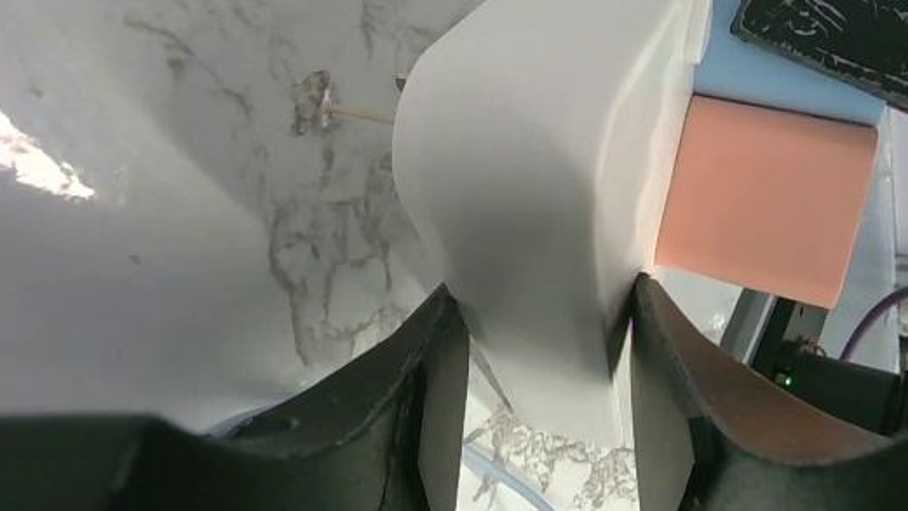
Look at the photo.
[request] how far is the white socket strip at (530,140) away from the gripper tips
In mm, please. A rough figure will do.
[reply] I estimate 64 millimeters.
